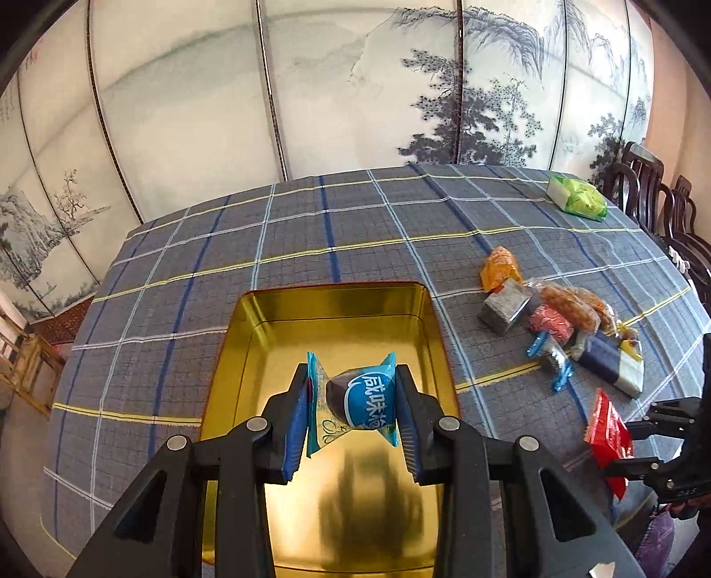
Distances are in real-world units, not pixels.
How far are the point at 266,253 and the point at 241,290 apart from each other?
2.93 inches

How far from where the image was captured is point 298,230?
1.329 feet

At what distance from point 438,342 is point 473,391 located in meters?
0.062

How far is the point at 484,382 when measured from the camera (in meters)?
0.223

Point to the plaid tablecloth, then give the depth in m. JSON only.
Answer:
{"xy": [222, 249], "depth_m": 0.391}

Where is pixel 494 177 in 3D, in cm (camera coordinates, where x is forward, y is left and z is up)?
(53.6, -33.3, 29.7)

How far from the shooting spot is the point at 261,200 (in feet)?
1.632

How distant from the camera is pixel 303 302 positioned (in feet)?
0.858

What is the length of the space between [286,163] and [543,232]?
632mm

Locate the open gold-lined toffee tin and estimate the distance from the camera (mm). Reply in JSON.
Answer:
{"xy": [249, 351], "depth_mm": 252}

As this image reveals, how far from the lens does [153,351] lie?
265 mm

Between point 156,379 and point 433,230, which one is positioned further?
point 433,230

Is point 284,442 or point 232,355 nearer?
point 284,442

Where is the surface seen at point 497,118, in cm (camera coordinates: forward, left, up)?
(61.3, -44.1, 56.6)

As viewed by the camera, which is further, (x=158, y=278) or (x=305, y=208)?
(x=305, y=208)

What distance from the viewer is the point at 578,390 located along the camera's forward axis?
198mm

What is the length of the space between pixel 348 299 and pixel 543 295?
215mm

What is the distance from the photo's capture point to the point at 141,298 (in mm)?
332

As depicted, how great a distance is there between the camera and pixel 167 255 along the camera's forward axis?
403 millimetres

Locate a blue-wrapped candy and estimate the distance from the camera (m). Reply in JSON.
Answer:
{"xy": [362, 400], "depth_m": 0.103}
